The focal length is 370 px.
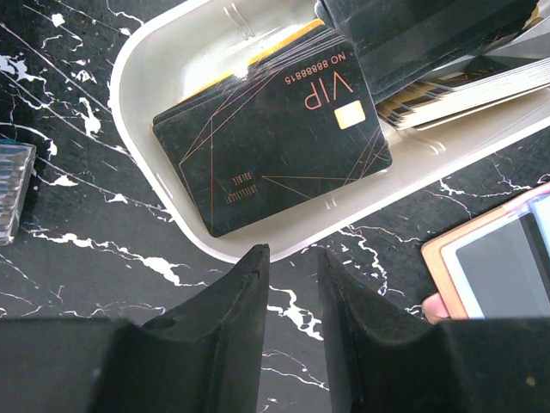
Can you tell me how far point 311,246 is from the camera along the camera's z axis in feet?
0.801

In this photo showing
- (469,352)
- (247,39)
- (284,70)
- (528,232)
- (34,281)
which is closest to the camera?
(469,352)

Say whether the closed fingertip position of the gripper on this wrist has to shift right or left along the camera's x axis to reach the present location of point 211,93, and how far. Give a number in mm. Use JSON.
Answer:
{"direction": "left", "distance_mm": 31}

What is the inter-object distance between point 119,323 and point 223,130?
125 millimetres

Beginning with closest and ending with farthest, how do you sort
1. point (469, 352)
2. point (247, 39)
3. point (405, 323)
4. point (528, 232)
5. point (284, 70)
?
point (469, 352) < point (405, 323) < point (284, 70) < point (247, 39) < point (528, 232)

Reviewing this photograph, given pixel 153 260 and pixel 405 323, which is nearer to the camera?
pixel 405 323

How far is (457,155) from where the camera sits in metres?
0.148

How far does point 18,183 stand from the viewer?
22.3cm

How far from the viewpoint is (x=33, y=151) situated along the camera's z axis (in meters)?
0.220

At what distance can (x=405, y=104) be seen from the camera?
170 millimetres

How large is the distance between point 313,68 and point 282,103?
0.70 inches

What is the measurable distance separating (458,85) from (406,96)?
0.026m

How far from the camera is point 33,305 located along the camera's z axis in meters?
0.263

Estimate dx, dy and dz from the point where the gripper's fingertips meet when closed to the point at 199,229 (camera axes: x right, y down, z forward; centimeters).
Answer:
(-3.9, -0.9, 1.4)

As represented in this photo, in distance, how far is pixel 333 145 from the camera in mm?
152

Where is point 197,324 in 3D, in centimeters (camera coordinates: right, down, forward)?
(-1.5, 2.3, 7.2)

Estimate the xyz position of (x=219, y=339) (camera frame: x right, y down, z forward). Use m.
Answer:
(-0.009, 0.022, 0.061)

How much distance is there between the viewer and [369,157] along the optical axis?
0.503 feet

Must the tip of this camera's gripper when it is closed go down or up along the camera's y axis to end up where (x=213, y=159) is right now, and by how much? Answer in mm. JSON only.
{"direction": "up", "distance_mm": 38}

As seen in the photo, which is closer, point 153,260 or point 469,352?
point 469,352

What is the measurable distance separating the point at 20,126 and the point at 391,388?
0.253 meters

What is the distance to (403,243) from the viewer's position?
0.791 feet

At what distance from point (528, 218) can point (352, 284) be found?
18.8 centimetres

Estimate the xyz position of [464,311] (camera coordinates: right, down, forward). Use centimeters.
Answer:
(13.1, 7.3, 24.8)

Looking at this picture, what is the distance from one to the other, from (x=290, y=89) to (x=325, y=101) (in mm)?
15

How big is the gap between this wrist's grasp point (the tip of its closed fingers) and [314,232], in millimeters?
15
